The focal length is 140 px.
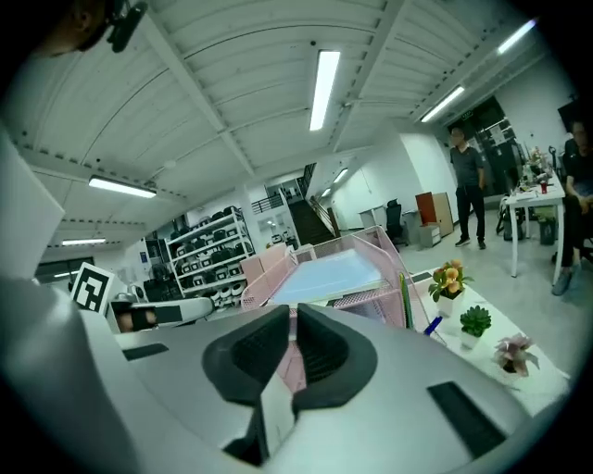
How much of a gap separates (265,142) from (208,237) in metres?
2.37

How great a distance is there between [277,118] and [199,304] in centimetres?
254.5

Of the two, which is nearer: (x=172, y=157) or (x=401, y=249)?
(x=172, y=157)

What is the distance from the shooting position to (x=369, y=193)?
397.6 centimetres

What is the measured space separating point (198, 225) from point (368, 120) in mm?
4431

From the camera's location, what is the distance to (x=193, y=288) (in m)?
2.80

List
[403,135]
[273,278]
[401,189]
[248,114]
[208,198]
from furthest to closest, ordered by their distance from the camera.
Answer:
1. [208,198]
2. [401,189]
3. [403,135]
4. [248,114]
5. [273,278]

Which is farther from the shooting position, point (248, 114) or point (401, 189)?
point (401, 189)

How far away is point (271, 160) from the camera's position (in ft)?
10.03

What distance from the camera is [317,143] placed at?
9.528 ft

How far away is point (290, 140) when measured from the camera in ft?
8.19

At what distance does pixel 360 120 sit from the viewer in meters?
2.28

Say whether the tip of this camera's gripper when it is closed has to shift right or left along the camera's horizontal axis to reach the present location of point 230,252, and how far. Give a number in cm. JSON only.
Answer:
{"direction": "left", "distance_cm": 135.2}

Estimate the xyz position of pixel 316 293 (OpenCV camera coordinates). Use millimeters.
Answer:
(35, 93, 212)

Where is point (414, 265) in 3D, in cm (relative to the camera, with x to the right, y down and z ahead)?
(194.6, 49.1, 182.9)

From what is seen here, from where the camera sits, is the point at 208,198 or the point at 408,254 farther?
the point at 208,198

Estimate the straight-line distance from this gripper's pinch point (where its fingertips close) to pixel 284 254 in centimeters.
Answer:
39.9

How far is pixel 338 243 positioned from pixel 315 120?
1.95 m

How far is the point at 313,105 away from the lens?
130.5 centimetres

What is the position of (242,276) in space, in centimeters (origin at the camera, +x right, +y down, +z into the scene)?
(-104.1, 82.9, 264.4)

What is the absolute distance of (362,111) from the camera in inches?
78.25

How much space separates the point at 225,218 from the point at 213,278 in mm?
1411

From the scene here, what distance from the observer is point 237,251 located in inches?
110.39

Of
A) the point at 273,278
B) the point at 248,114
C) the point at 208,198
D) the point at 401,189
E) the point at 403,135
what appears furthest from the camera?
the point at 208,198

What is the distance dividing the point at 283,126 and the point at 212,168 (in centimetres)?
160.6

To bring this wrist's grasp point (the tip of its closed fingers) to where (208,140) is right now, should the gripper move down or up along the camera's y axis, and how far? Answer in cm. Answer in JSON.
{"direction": "up", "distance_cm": 147.9}

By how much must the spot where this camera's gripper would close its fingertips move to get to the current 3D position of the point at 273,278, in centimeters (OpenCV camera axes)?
(-4.6, 5.9, 24.5)
